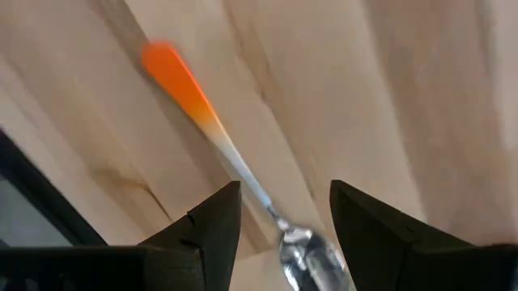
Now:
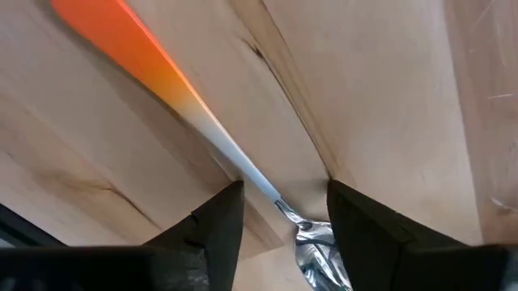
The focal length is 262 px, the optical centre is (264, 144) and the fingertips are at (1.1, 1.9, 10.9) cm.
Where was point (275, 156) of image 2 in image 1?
[268, 167]
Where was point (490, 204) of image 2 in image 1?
[436, 214]
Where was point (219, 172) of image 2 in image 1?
[225, 178]
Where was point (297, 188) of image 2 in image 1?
[284, 196]
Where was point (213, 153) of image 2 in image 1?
[223, 162]
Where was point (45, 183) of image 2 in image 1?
[97, 179]
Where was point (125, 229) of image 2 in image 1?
[148, 224]
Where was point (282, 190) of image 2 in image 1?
[272, 196]
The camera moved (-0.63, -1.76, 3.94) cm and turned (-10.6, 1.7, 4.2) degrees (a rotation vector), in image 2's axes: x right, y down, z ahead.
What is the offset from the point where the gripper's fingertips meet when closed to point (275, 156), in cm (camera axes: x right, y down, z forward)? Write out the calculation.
Same point in image 1: (268, 167)
Lens distortion: small
Without the rotation = (268, 167) rotated by (10.6, -1.7, -4.2) degrees = (260, 118)
Disparity in y = 118 - 156 = -38 px
Pixels from centre = 118 - 144 = -26 px
Depth = (focal length * move down - pixels from centre * move ahead) / disparity = (262 * (-1.76) - (-26) * 3.94) / (-38) = (-461.12 - (-102.44)) / (-38) = -358.68 / (-38) = 9.4 cm
Right of the camera = (x - centre x) * depth / focal length = (275 - 264) * 9.4 / 262 = 0.4 cm
Down from the camera = (y - centre y) * depth / focal length = (156 - 144) * 9.4 / 262 = 0.4 cm
From the fingertips = (right, down, depth) - fingertips = (0.4, 0.4, 9.4) - (1.1, 1.9, 10.9) = (-0.7, -1.5, -1.5) cm
Between the fingers? no
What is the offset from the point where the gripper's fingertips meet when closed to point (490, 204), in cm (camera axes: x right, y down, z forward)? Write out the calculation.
Same point in image 1: (436, 214)
Lens distortion: small
Without the rotation = (436, 214) rotated by (10.6, -1.7, -4.2) degrees = (423, 151)
Disparity in x = 423 - 490 = -67 px
Pixels from centre = 423 - 264 = 159 px
Depth = (focal length * move right - pixels from centre * move ahead) / disparity = (262 * (-0.63) - 159 * 3.94) / (-67) = (-165.06 - 626.46) / (-67) = -791.52 / (-67) = 11.8 cm
Right of the camera = (x - centre x) * depth / focal length = (490 - 264) * 11.8 / 262 = 10.2 cm
Down from the camera = (y - centre y) * depth / focal length = (204 - 144) * 11.8 / 262 = 2.7 cm
From the fingertips = (right, down, depth) - fingertips = (10.2, 2.7, 11.8) - (1.1, 1.9, 10.9) = (9.1, 0.8, 0.9) cm
Between the fingers? no
